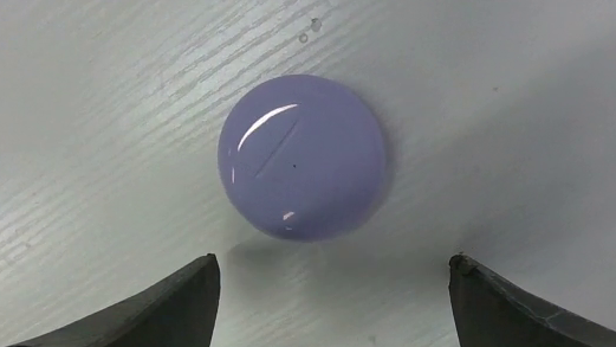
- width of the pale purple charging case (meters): 0.048
